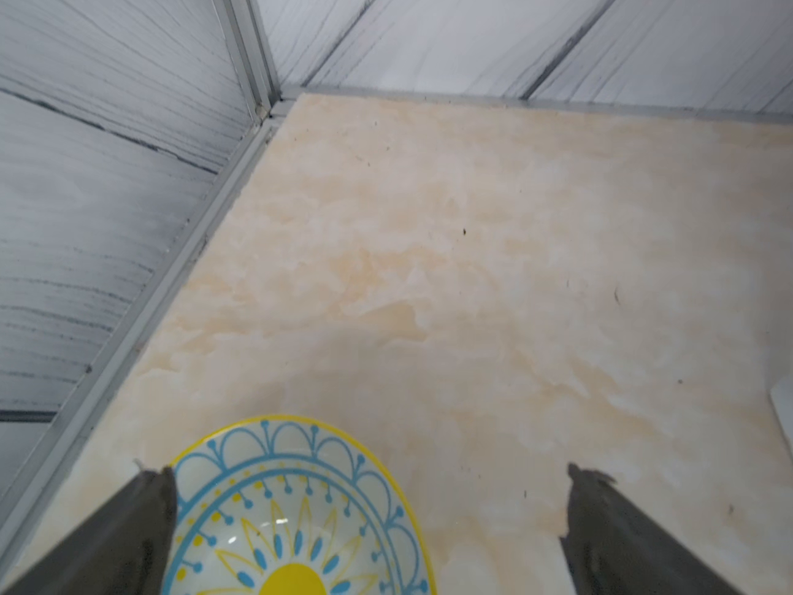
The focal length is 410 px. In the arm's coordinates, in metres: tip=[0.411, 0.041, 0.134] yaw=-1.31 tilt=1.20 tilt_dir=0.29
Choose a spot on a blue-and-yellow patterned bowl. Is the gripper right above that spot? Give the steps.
Blue-and-yellow patterned bowl: at (295, 514)
Going straight down, the gripper lands at: (371, 545)
Error right in the picture ≈ -0.033 m
Error up in the picture ≈ 0.012 m
Picture right, in the arm's axes = (cos(yaw), sin(yaw)) = (cos(-1.31), sin(-1.31)) = (0.258, -0.966)
Picture up, in the arm's axes = (-sin(yaw), cos(yaw)) = (0.966, 0.258)
Move = error right · picture right + error up · picture up = -0.033 · (0.258, -0.966) + 0.012 · (0.966, 0.258) = (0.003, 0.035) m
New position = tip + move = (0.411, 0.041) + (0.003, 0.035) = (0.414, 0.076) m
Distance to move = √(0.003² + 0.035²) = 0.035 m
Lined up (within 0.02 m)? 0.035 ≥ 0.02, so no
